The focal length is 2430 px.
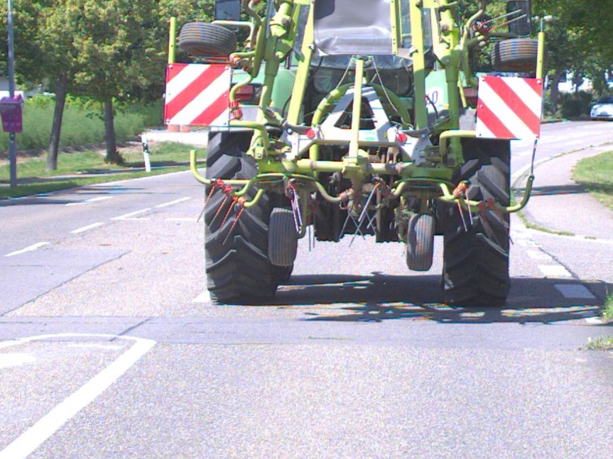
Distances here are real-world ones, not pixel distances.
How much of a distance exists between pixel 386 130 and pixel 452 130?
17.6 inches

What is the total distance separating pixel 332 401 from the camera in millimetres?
12541

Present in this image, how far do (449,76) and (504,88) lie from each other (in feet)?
7.80

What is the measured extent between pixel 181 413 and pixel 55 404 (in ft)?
2.51

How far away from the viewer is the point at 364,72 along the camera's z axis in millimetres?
18265

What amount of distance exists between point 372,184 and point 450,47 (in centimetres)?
125

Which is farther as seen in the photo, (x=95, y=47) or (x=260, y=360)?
(x=95, y=47)

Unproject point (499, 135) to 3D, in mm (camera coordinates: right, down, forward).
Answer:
(1258, -606, 15805)

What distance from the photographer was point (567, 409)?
1229cm

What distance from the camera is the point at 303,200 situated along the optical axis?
16101 millimetres

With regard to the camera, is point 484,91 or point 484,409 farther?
point 484,91

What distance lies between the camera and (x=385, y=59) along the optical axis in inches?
714

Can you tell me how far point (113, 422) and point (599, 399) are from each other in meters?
2.70

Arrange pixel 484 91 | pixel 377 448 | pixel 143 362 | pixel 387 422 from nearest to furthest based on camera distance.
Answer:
pixel 377 448 < pixel 387 422 < pixel 143 362 < pixel 484 91

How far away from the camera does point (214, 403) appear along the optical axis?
12.5m

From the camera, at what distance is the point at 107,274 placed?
22467 mm

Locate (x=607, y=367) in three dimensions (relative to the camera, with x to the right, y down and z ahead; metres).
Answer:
(1.80, 0.82, 14.49)

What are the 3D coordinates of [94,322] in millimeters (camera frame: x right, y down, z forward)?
(-1487, 647, 17227)

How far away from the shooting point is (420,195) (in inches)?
643

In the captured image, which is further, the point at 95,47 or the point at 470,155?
the point at 95,47

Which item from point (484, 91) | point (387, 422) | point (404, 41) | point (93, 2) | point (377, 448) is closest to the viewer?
point (377, 448)

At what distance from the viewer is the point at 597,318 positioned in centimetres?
1776

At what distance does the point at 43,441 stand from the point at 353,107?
6626mm
